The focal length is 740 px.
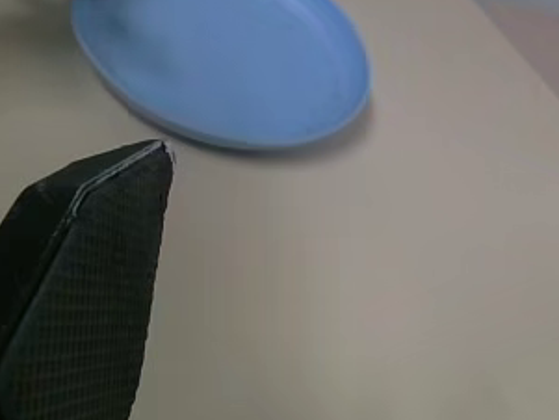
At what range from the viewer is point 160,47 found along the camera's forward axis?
0.462 metres

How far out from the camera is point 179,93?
43.1cm

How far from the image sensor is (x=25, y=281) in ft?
0.223

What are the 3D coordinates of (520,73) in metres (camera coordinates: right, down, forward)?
(0.233, -0.130, 0.678)

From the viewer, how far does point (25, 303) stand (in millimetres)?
66

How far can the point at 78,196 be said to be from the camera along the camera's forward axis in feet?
0.255

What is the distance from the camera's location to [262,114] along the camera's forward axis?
0.451 metres

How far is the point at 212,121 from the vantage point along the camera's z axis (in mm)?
422

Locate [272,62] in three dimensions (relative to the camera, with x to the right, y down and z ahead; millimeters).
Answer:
(-5, -103, 508)

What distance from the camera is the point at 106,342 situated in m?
0.081

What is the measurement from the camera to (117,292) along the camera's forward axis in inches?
3.29
